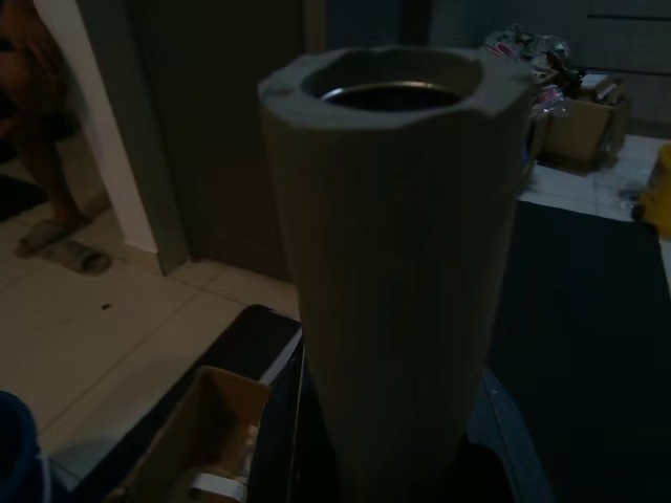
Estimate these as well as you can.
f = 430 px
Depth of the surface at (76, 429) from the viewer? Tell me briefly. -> Estimated at 89.6 cm.
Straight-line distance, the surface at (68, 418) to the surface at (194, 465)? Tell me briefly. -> Around 32.8 cm, point to point.
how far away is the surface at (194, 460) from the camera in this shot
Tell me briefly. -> Roughly 81.6 cm from the viewpoint.
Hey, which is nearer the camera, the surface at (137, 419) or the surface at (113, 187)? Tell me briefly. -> The surface at (137, 419) sits closer.
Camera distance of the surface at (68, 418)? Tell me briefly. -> Depth: 91.6 cm.
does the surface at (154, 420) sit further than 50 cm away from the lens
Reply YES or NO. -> YES
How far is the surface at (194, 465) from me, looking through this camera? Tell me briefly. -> Its depth is about 81.2 cm.
